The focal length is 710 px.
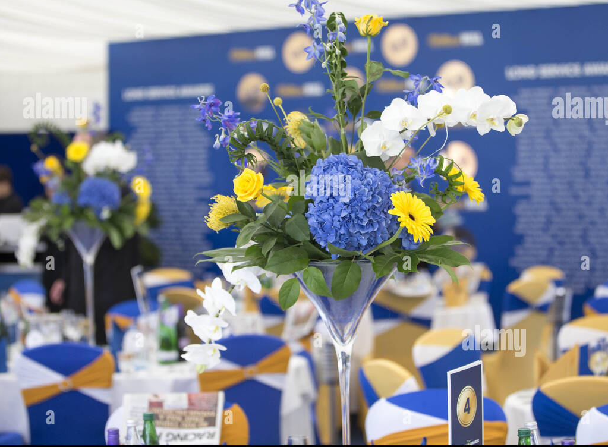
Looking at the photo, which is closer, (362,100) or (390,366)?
(362,100)

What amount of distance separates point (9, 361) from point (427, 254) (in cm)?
288

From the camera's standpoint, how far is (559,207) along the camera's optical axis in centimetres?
623

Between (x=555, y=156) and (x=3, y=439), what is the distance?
493cm

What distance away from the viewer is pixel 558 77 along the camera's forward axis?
6.23 meters

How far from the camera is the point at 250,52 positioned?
715 centimetres

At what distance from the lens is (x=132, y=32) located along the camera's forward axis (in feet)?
22.9

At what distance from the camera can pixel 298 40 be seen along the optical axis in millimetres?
6994

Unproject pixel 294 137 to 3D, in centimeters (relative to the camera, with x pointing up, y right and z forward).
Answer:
(17, -2, 136)

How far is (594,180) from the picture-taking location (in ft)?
20.1

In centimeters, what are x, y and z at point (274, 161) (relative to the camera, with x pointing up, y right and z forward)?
(11, -6, 132)

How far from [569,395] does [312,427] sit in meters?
1.85

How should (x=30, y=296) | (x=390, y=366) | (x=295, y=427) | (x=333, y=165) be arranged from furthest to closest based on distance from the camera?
(x=30, y=296), (x=295, y=427), (x=390, y=366), (x=333, y=165)

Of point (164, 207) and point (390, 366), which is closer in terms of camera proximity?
point (390, 366)

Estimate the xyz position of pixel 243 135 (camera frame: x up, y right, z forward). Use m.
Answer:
(0.16, -0.11, 1.25)

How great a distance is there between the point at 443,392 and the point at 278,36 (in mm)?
5573

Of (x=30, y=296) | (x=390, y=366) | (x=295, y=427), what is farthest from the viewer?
(x=30, y=296)

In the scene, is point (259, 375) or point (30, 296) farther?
point (30, 296)

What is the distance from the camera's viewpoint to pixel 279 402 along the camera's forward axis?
317 centimetres

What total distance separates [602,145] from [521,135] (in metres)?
0.68

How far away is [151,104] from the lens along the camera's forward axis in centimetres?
746

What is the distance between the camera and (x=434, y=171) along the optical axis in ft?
4.08

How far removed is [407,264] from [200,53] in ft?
21.1
